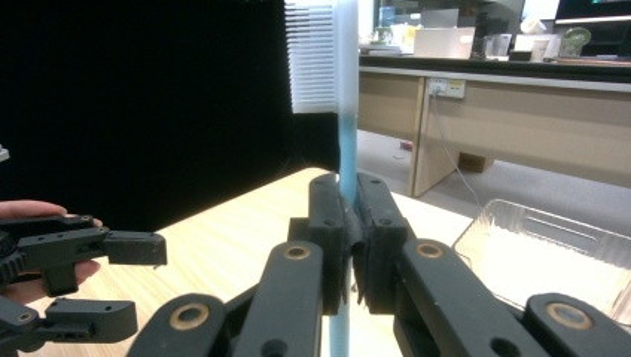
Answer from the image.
In camera coordinates, the surface at (442, 61) has a depth of 1.02 m.
The distance from the camera to the surface at (250, 162) is 1.45 m.
The surface at (103, 179) lies at roughly 0.97 m from the camera.
Looking through the camera, the surface at (365, 46) is about 1.79 m away.
In the real scene, the surface at (209, 180) and the surface at (103, 179) are separated by 0.39 m, point to point.
In terms of distance to the camera, between the surface at (171, 192) and the surface at (280, 98) the larger belongs to the surface at (280, 98).
